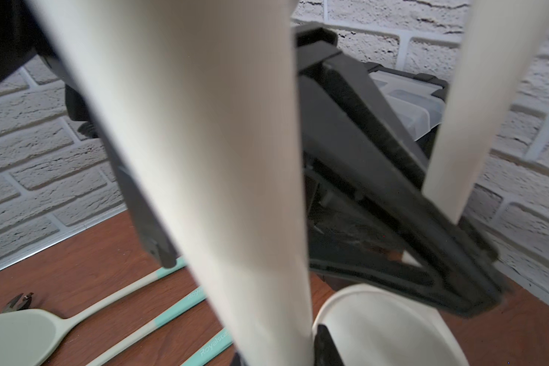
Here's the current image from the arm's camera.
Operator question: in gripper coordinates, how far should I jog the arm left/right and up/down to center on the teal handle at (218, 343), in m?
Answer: 0.078 metres left, 0.165 metres down.
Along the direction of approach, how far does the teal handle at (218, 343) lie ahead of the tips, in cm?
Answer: 11.5 centimetres.
